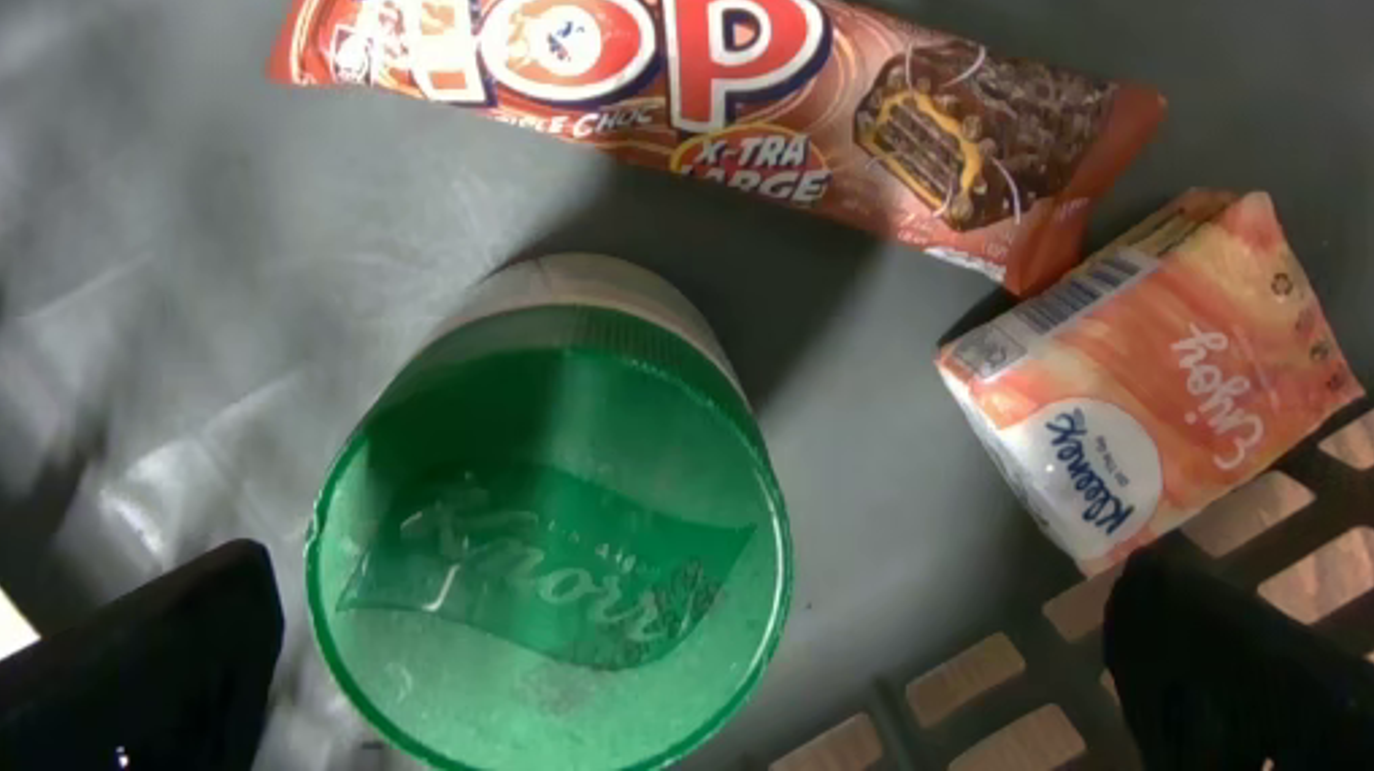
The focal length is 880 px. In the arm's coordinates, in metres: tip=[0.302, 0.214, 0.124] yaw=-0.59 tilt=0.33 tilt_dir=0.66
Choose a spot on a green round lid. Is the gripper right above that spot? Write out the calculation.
Green round lid: pixel (553, 528)
Spot straight below the gripper: (662, 510)
Gap right in the picture ≈ -0.014 m
Gap up in the picture ≈ -0.002 m
Picture right, in the arm's axes = (cos(yaw), sin(yaw)) = (cos(-0.59), sin(-0.59)) = (0.831, -0.556)
Picture up, in the arm's axes = (-sin(yaw), cos(yaw)) = (0.556, 0.831)
Move = gap right × picture right + gap up × picture up = -0.014 × (0.831, -0.556) + (-0.002) × (0.556, 0.831) = (-0.013, 0.006) m
Goal = tip + move = (0.302, 0.214) + (-0.013, 0.006) = (0.289, 0.220) m
Distance to move = √((-0.013)² + 0.006²) = 0.014 m
Lined up (within 0.02 m)? 0.014 < 0.02, so yes
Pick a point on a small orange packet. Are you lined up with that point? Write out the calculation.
Small orange packet: pixel (1142, 388)
Spot straight below the gripper: (662, 510)
Gap right in the picture ≈ 0.103 m
Gap up in the picture ≈ 0.001 m
Picture right, in the arm's axes = (cos(yaw), sin(yaw)) = (cos(-0.59), sin(-0.59)) = (0.831, -0.556)
Picture up, in the arm's axes = (-sin(yaw), cos(yaw)) = (0.556, 0.831)
Move = gap right × picture right + gap up × picture up = 0.103 × (0.831, -0.556) + 0.001 × (0.556, 0.831) = (0.086, -0.056) m
Goal = tip + move = (0.302, 0.214) + (0.086, -0.056) = (0.388, 0.158) m
Distance to move = √(0.086² + (-0.056)²) = 0.103 m
Lined up (within 0.02 m)? 0.103 ≥ 0.02, so no
